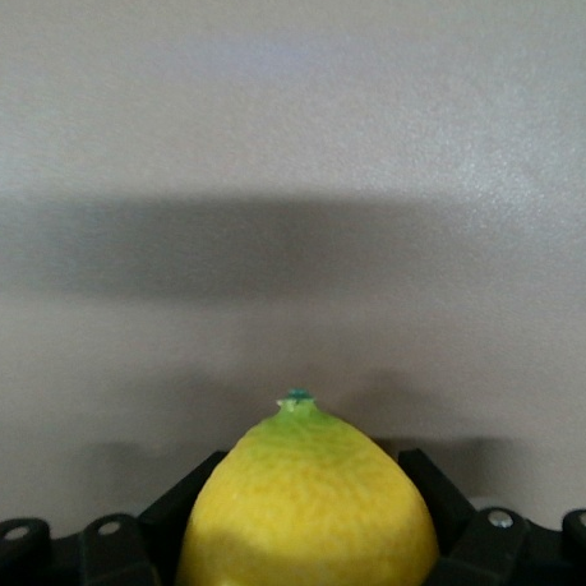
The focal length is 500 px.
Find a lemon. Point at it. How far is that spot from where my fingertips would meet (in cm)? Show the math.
Where the fingertips would meet: pixel (320, 461), depth ≈ 16.4 cm
Lemon: pixel (305, 506), depth ≈ 9.9 cm
Forward = object depth - fingertip depth = 9.9 - 16.4 = -6.5 cm
Right of the fingertips ≈ 0.1 cm
Down from the fingertips ≈ -1.4 cm
Straight-line distance = sqrt(forward^2 + right^2 + down^2) = sqrt((-6.5)^2 + 0.1^2 + (-1.4)^2) = 6.6 cm
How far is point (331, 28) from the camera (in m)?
0.129
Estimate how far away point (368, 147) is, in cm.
13.3
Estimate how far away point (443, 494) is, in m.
0.120
